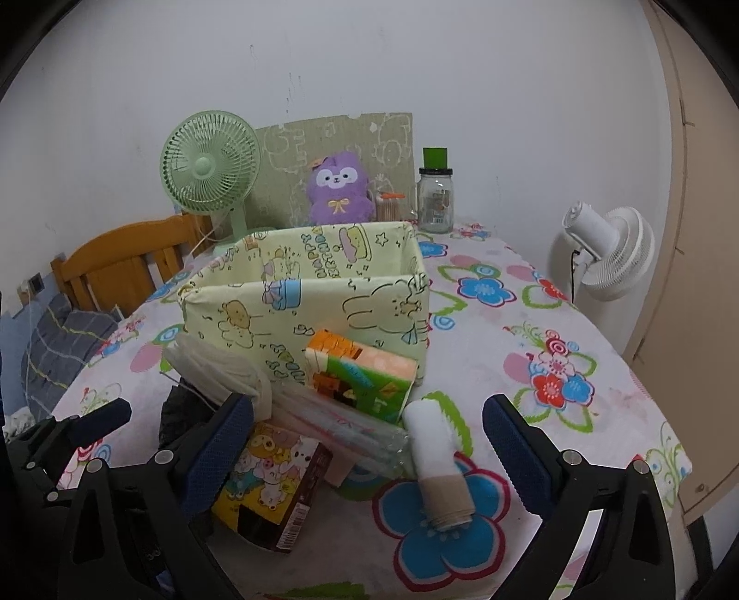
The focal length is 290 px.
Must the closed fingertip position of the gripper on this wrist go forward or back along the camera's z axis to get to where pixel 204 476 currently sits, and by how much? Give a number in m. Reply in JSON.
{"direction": "back", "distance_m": 0.061}

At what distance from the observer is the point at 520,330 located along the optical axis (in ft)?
0.936

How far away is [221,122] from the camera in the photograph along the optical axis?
390 mm

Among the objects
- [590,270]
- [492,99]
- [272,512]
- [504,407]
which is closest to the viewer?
[504,407]

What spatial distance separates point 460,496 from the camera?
0.137 m

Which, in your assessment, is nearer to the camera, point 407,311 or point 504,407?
point 504,407

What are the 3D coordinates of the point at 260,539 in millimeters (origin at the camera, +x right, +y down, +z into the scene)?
(-58, 122, 111)

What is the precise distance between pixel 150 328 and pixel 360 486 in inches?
15.26

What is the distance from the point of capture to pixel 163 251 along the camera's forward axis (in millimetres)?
705

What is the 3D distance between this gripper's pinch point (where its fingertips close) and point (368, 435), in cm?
4.2

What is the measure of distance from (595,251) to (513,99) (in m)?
0.469

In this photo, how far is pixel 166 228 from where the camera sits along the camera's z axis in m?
0.662

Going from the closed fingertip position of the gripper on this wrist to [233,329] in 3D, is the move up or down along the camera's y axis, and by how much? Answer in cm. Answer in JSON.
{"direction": "up", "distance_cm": 2.6}

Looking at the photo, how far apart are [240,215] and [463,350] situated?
571mm

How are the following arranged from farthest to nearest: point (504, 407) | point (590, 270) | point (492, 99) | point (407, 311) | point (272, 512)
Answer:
point (590, 270)
point (492, 99)
point (407, 311)
point (272, 512)
point (504, 407)

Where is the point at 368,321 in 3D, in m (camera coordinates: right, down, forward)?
(0.001, 0.003, 0.196)

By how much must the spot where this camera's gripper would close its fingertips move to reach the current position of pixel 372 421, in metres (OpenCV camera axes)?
(0.002, 0.028, 0.036)

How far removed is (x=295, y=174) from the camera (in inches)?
25.71

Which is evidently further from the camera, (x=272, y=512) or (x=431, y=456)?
(x=431, y=456)

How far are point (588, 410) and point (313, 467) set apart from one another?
226 mm

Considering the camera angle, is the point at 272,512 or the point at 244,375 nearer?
the point at 272,512

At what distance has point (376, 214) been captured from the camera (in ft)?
2.122

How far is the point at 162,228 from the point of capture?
66.1 cm

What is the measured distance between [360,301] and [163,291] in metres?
0.494

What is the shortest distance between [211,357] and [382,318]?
0.115 metres

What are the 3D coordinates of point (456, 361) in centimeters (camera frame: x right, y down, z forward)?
(8.4, 4.2, 25.7)

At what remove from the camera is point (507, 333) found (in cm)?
28.4
